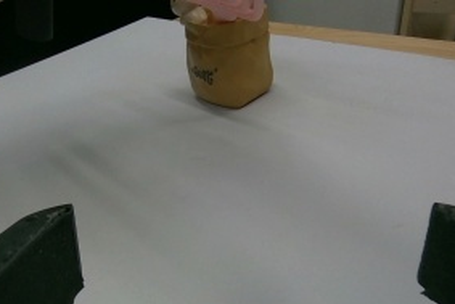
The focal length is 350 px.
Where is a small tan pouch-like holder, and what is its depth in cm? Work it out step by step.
Position in the image: (230, 61)
Endpoints: (224, 24), (235, 107)
Size in pixels = sqrt((235 - 224)^2 + (107 - 24)^2) = 84 px
True size ≈ 7.1 cm
Distance = focal length * true size / size in pixels = 350 * 7.1 / 84 = 29.6 cm
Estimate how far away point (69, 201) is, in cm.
26.6
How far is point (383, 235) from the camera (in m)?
0.189
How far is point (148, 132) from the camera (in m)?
0.324
